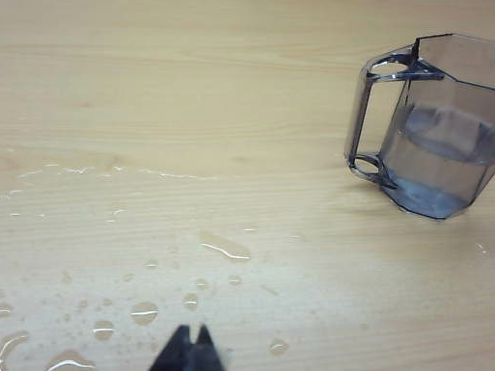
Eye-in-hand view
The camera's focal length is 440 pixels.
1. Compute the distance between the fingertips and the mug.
21.6 centimeters
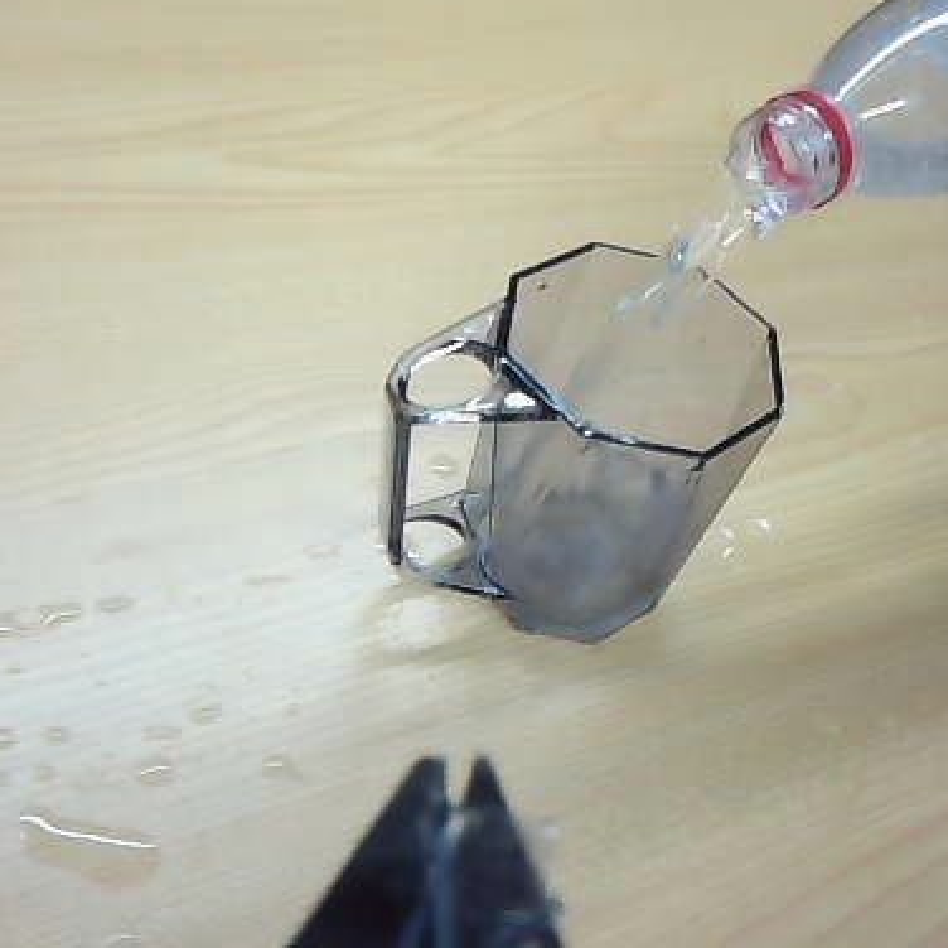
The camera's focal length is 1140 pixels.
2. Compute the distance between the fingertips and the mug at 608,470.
19.8 centimeters
